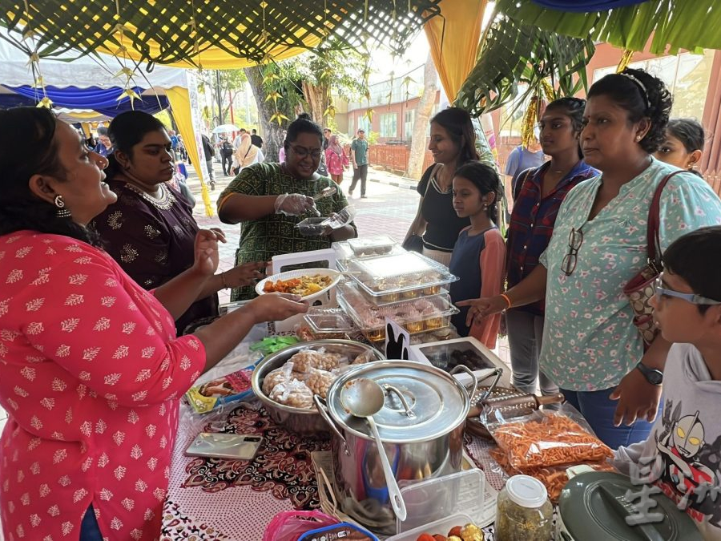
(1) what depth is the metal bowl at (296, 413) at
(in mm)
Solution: about 1173 mm
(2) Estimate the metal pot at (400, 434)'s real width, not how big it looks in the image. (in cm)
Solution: about 33.4 cm
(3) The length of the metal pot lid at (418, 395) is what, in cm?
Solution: about 27.3 cm
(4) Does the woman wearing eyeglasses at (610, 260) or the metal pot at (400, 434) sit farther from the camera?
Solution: the woman wearing eyeglasses
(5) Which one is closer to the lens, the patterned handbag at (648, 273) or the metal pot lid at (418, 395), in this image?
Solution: the metal pot lid
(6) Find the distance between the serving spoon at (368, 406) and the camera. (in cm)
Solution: about 96.6 cm
